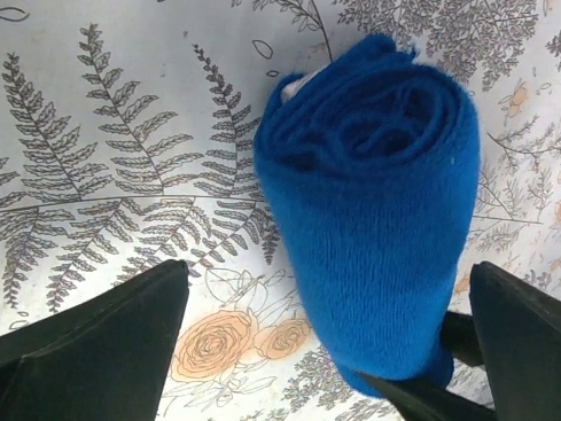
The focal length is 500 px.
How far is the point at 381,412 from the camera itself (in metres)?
0.361

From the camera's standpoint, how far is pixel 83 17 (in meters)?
0.128

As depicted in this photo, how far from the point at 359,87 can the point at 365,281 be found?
63 millimetres

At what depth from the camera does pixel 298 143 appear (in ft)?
0.497

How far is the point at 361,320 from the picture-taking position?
173 mm

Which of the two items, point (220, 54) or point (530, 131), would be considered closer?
point (220, 54)

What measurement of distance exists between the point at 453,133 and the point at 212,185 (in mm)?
83

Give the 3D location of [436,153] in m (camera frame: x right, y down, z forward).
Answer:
(0.045, -0.017, 0.139)

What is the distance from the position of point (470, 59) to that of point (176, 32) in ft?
0.437

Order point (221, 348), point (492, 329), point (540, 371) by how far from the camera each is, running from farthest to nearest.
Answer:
point (221, 348), point (492, 329), point (540, 371)

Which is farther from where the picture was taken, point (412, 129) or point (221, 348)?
point (221, 348)

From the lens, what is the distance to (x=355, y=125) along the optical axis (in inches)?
5.90

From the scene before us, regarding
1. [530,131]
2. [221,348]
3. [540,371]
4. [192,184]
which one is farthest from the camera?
[530,131]

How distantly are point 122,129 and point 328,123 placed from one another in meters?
0.061

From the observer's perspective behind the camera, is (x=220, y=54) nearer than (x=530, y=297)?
No

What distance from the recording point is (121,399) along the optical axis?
0.109 m

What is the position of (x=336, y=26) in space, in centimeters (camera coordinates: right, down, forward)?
(1.9, -6.2, 16.5)

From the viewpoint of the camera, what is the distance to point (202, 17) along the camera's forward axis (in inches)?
5.58

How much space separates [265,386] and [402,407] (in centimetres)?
7.3

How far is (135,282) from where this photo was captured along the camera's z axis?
127 mm

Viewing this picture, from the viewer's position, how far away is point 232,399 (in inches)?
9.81

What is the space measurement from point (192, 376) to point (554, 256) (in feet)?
1.035

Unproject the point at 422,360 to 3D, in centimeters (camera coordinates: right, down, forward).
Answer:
(5.8, 6.1, 19.5)
